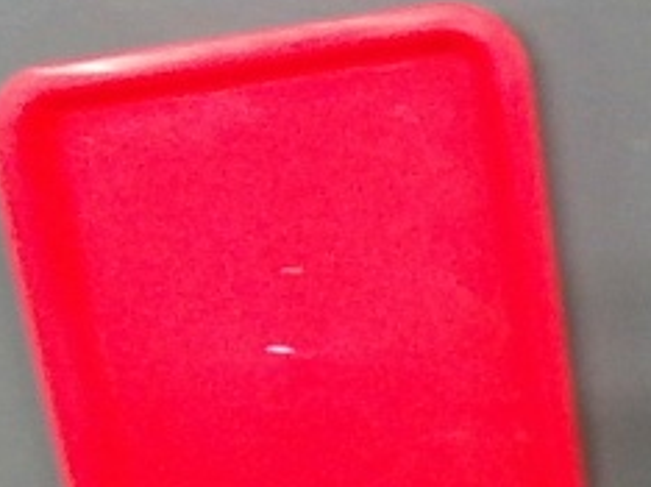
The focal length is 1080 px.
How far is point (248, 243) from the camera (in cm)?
55.8
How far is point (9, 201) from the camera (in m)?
0.538
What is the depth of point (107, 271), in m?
0.566
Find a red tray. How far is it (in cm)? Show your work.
Location: (279, 232)
Edge pixels: (42, 379), (560, 312)
Apparent size = √((560 − 42)² + (379 − 312)²) = 522 px
True size ≈ 27.0 cm
Depth = focal length × true size ÷ apparent size = 1080 × 27.0 ÷ 522 = 55.9 cm
